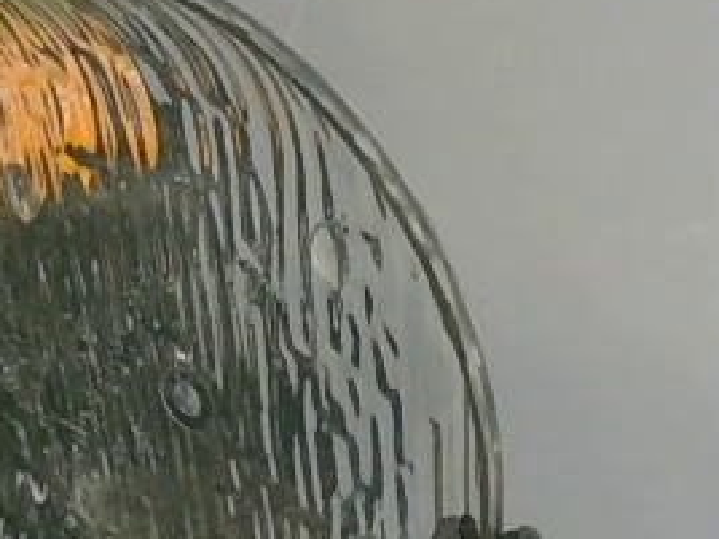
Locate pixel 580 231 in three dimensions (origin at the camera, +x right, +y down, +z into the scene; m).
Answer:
(0.090, -0.015, 0.424)

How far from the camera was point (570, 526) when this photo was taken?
0.489 m

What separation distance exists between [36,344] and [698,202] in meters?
0.283

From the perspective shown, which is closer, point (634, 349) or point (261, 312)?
point (261, 312)

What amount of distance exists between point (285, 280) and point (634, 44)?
26.2 cm

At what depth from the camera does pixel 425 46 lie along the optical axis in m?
0.420

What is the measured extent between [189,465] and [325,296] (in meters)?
0.043

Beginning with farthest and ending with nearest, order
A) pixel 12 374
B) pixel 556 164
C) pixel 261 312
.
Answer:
pixel 556 164 → pixel 12 374 → pixel 261 312

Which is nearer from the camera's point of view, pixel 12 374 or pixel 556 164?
pixel 12 374

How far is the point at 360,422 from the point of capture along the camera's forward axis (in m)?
0.166

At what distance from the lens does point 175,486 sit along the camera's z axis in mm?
185

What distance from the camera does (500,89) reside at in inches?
16.30

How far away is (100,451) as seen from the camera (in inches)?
7.46

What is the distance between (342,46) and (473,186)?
0.247ft

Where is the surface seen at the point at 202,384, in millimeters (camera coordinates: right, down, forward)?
(-25, 19, 176)

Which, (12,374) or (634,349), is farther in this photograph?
(634,349)

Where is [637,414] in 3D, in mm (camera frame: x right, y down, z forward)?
(122, 63, 448)

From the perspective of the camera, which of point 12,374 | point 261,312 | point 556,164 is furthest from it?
point 556,164

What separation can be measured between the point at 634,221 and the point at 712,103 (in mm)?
56

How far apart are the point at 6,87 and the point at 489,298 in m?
0.304

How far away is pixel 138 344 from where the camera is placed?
0.179 meters

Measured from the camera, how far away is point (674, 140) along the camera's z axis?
39.3 cm

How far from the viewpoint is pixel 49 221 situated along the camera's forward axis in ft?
0.586
